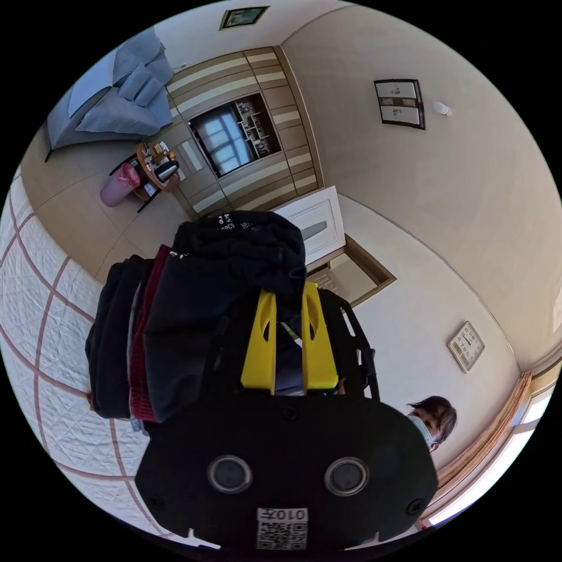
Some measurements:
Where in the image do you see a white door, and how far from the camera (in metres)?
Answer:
x=313, y=219, 1.89 m
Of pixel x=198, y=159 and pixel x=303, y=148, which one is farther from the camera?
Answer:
pixel x=303, y=148
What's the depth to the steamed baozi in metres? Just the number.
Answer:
can't see any steamed baozi
